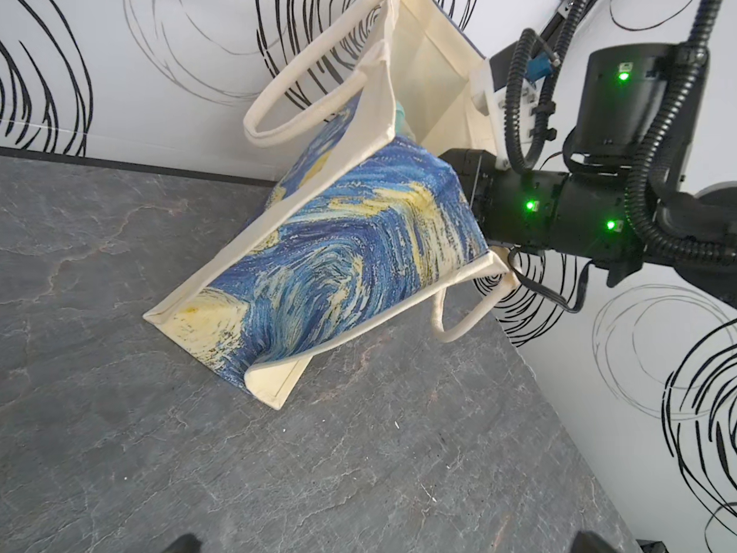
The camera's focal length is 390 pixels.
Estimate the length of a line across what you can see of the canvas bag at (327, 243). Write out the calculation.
Actual size: about 38.7 cm
Edges: (200, 360), (475, 107)
Size in the image = sqrt((475 - 200)^2 + (360 - 107)^2) = 374 px
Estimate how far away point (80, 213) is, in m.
0.412
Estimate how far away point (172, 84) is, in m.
0.471
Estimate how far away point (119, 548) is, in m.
0.287
